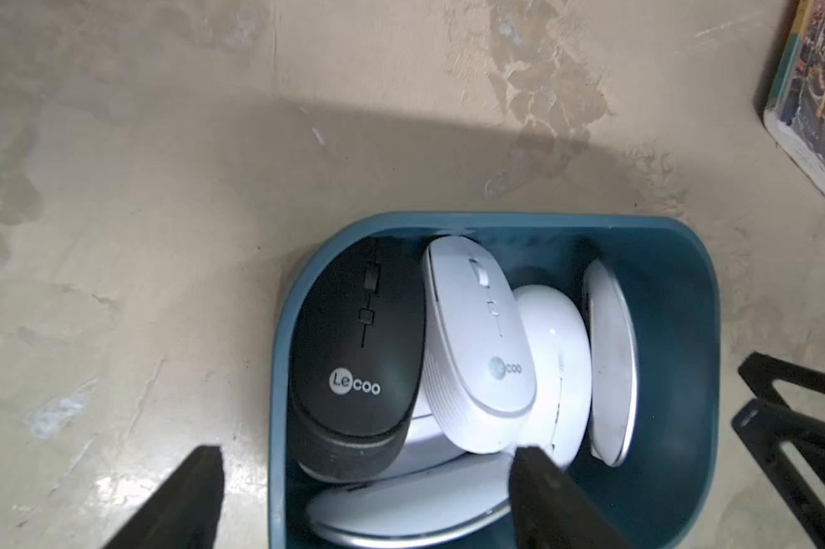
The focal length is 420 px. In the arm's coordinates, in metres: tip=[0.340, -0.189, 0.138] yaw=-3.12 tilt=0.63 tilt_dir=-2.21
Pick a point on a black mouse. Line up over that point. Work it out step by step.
Black mouse: pixel (360, 325)
Going straight down, the gripper lands at: (295, 371)
Offset right in the picture ≈ 0.027 m
Offset up in the picture ≈ 0.014 m
Picture right, in the arm's axes = (cos(yaw), sin(yaw)) = (cos(-3.12), sin(-3.12)) = (-1.000, -0.022)
Picture up, in the arm's axes = (-sin(yaw), cos(yaw)) = (0.022, -1.000)
Move = offset right * picture right + offset up * picture up = 0.027 * (-1.000, -0.022) + 0.014 * (0.022, -1.000) = (-0.027, -0.015) m
Goal = tip + move = (0.340, -0.189) + (-0.027, -0.015) = (0.313, -0.204) m
Distance to move = sqrt((-0.027)^2 + (-0.015)^2) = 0.031 m
Lined up before moving (within 0.02 m)? 0.031 >= 0.02, so no
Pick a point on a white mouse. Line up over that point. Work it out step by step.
White mouse: pixel (477, 372)
Going straight down, the gripper lands at: (295, 371)
Offset right in the picture ≈ 0.079 m
Offset up in the picture ≈ -0.008 m
Picture right, in the arm's axes = (cos(yaw), sin(yaw)) = (cos(-3.12), sin(-3.12)) = (-1.000, -0.022)
Picture up, in the arm's axes = (-sin(yaw), cos(yaw)) = (0.022, -1.000)
Move = offset right * picture right + offset up * picture up = 0.079 * (-1.000, -0.022) + (-0.008) * (0.022, -1.000) = (-0.079, 0.006) m
Goal = tip + move = (0.340, -0.189) + (-0.079, 0.006) = (0.261, -0.183) m
Distance to move = sqrt((-0.079)^2 + 0.006^2) = 0.079 m
Lined up before moving (within 0.02 m)? 0.079 >= 0.02, so no
